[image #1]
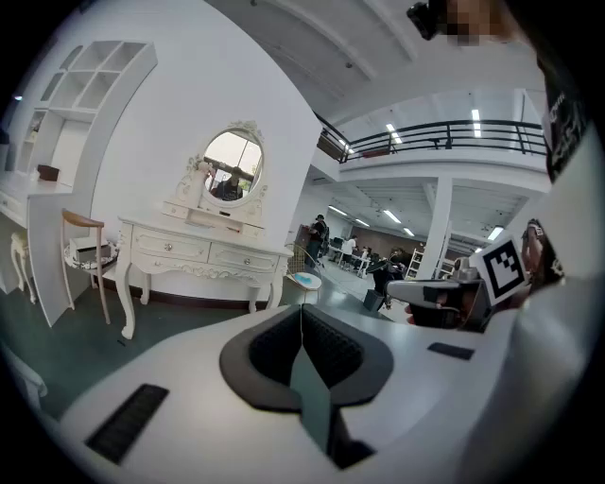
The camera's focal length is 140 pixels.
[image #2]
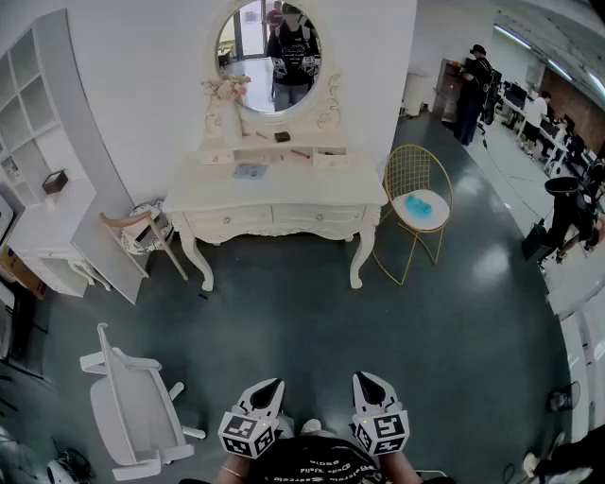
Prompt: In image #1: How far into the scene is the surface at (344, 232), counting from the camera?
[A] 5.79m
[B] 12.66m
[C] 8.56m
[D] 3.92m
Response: A

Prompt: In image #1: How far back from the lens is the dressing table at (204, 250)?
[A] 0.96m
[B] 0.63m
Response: B

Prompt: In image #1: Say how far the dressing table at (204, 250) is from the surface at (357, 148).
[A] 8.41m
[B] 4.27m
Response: B

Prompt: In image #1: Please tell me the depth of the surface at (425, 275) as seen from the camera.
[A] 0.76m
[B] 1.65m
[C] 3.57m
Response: B

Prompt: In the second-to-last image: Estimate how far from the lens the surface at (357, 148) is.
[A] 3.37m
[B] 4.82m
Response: A

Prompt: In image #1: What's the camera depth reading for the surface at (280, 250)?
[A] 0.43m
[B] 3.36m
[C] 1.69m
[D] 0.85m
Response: D

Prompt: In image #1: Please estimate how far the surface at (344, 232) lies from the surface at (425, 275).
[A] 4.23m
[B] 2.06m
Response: A

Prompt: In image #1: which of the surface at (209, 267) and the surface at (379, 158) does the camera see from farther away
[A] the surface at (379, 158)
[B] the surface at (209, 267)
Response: A

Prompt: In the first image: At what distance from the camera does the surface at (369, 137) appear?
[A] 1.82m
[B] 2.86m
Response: B

